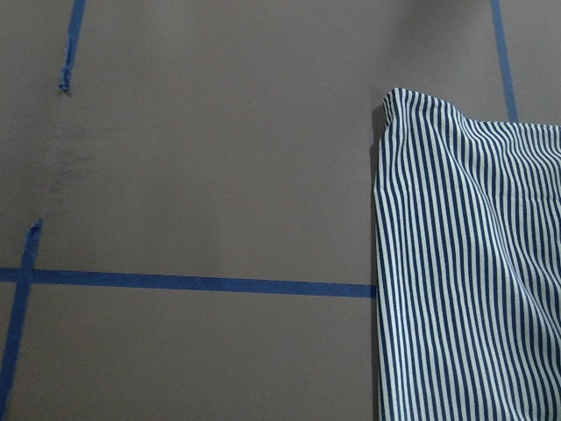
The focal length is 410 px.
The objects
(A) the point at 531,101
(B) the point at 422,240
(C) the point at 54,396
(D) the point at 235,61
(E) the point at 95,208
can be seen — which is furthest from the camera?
(A) the point at 531,101

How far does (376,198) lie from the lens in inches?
13.30

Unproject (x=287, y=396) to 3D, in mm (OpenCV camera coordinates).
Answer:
(5, 129, 288)

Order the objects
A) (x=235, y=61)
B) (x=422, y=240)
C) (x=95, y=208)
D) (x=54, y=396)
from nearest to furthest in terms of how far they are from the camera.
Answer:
(x=54, y=396) < (x=95, y=208) < (x=422, y=240) < (x=235, y=61)

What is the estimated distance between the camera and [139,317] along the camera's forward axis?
0.953ft

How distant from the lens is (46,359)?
0.276 meters

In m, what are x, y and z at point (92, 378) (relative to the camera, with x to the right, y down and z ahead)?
(-0.128, 0.112, 0.276)

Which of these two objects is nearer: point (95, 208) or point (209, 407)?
point (209, 407)

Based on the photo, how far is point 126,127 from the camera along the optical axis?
1.081 ft

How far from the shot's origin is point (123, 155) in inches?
12.70

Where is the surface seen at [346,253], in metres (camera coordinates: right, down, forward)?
(0.052, 0.032, 0.323)

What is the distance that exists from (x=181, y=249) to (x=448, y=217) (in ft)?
0.705

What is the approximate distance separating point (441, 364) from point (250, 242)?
169 mm

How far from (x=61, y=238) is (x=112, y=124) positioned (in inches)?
3.86

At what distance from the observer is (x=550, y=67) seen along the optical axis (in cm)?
40.3

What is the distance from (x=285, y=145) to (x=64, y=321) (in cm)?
21.2

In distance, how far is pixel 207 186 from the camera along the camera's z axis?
0.324 m

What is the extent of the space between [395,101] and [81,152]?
26.2 centimetres

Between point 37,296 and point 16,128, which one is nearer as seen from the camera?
point 37,296

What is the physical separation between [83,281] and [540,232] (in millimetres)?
365

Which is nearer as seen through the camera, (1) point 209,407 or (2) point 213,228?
(1) point 209,407

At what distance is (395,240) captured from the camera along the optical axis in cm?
32.4

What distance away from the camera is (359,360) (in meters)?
0.301
